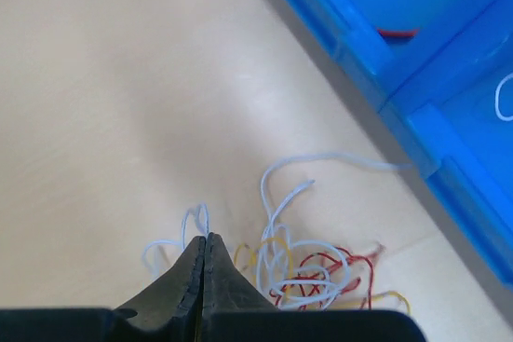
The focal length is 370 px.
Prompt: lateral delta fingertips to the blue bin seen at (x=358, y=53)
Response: right 71mm

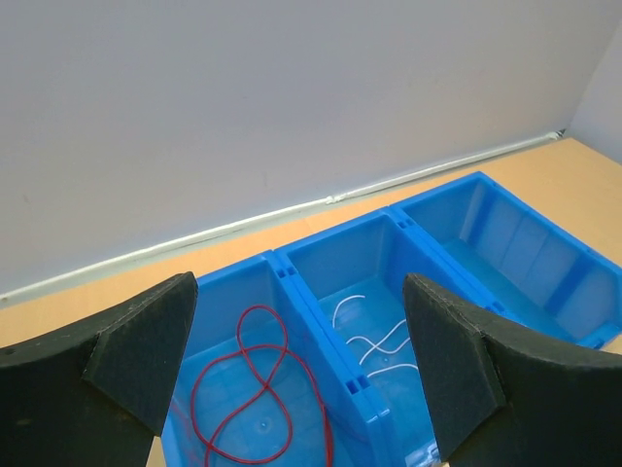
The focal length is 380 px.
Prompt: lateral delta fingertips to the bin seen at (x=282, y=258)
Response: left 27mm

